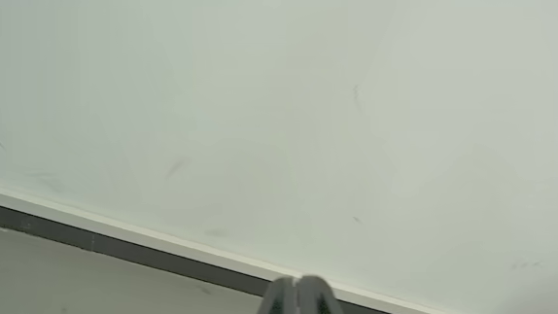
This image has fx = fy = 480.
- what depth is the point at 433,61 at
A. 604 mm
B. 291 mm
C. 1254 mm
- A. 604 mm
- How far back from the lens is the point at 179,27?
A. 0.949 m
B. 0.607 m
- B. 0.607 m
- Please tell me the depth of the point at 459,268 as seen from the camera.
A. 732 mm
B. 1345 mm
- A. 732 mm
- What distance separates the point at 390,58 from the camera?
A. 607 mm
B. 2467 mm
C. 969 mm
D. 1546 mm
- A. 607 mm
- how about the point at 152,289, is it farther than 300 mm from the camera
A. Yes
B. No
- A. Yes
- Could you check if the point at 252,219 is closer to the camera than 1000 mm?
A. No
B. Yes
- B. Yes
